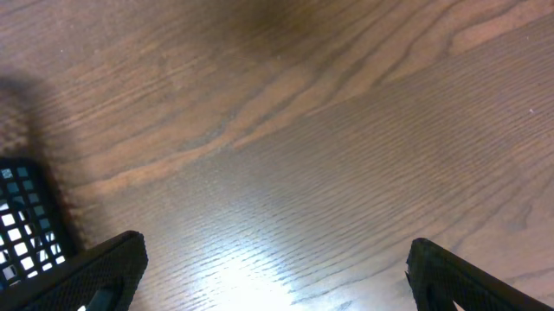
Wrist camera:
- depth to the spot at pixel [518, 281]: 10.5 in
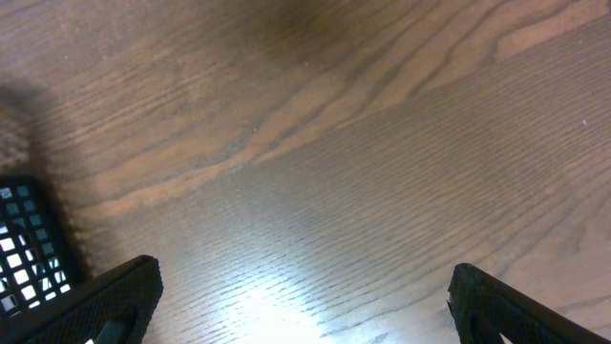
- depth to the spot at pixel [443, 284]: 10.5 in
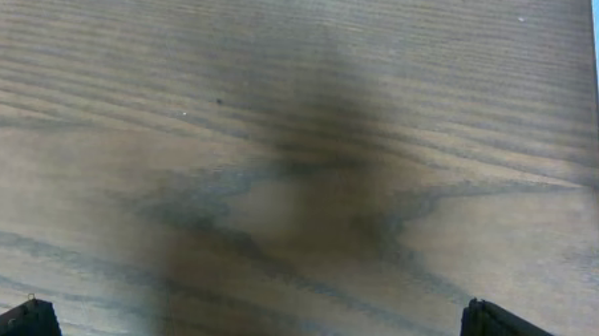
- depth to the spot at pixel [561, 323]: 8.1 in
